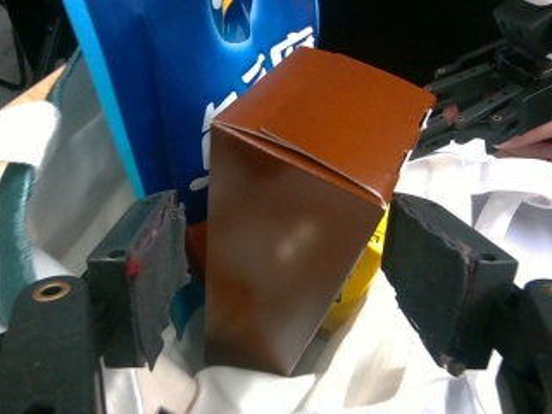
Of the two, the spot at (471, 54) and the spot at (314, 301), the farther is the spot at (471, 54).
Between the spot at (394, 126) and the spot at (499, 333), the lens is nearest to the spot at (499, 333).
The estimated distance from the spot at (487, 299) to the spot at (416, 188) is 24 cm.
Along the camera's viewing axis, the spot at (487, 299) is 7 cm out.
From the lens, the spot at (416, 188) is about 31 cm away.
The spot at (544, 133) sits 28 cm from the camera.
